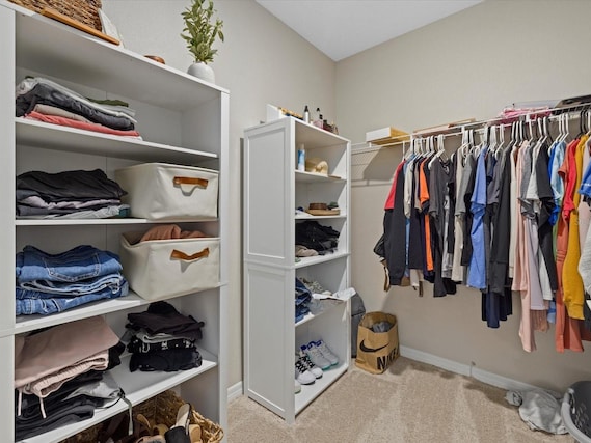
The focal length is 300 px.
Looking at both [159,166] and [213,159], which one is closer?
[159,166]

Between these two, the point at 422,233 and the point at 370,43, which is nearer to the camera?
the point at 422,233

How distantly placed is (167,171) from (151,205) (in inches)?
5.9

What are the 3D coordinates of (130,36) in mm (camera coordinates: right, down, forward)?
(-827, -923, 1477)

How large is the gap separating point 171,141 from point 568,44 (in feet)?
8.06

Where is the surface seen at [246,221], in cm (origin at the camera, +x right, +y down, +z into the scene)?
(-33, 0, 201)

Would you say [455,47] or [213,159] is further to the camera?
[455,47]

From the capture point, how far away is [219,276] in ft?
4.63

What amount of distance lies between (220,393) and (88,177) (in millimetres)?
1113

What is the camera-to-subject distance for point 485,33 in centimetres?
222

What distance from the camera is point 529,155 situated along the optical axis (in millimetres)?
1740

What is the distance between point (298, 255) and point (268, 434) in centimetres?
104

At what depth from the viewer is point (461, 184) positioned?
1.91m

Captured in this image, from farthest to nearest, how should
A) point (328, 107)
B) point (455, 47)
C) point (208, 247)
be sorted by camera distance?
1. point (328, 107)
2. point (455, 47)
3. point (208, 247)

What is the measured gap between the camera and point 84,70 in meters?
1.15

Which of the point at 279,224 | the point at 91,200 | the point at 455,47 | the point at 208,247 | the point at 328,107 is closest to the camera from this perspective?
the point at 91,200

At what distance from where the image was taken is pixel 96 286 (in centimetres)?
108

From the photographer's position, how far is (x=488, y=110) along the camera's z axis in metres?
2.22

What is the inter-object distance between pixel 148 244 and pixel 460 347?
7.74ft

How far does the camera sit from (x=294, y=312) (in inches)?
71.7

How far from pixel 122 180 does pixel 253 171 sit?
807 millimetres

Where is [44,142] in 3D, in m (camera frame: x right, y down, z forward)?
(-0.96, -0.30, 1.11)

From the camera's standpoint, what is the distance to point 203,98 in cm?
145
